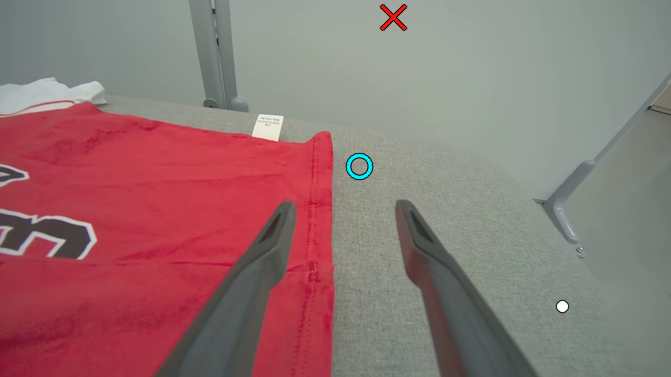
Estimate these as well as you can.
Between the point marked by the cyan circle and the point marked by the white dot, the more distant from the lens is the point marked by the cyan circle.
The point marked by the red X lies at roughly 49.5 centimeters from the camera.
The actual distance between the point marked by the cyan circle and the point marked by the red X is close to 39.5 centimeters.
